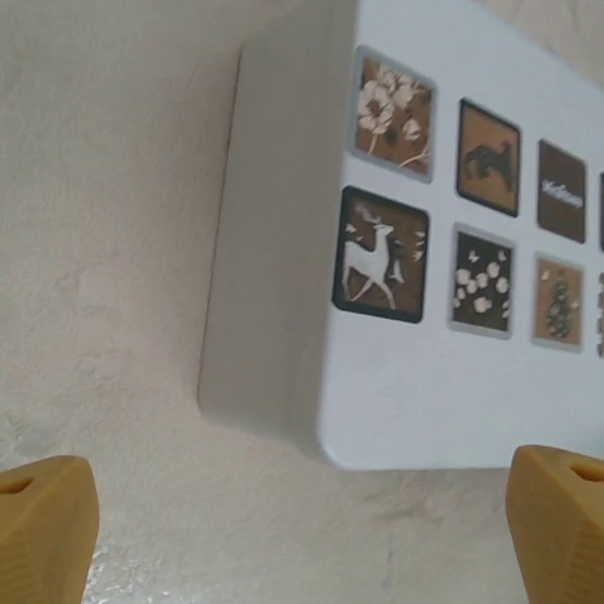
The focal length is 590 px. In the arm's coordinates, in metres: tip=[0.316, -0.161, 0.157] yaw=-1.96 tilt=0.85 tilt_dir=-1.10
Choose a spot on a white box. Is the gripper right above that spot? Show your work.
White box: pixel (442, 379)
Going straight down, the gripper lands at: (54, 406)
Error right in the image ≈ 0.106 m
Error up in the image ≈ 0.011 m
Image right, in the arm's axes = (cos(yaw), sin(yaw)) = (cos(-1.96), sin(-1.96)) = (-0.379, -0.925)
Image up, in the arm's axes = (-sin(yaw), cos(yaw)) = (0.925, -0.379)
Move = error right · image right + error up · image up = 0.106 · (-0.379, -0.925) + 0.011 · (0.925, -0.379) = (-0.030, -0.102) m
Target = tip + move = (0.316, -0.161) + (-0.030, -0.102) = (0.286, -0.263) m
Distance to move = √((-0.030)² + (-0.102)²) = 0.106 m
Lined up (within 0.02 m)? 0.106 ≥ 0.02, so no
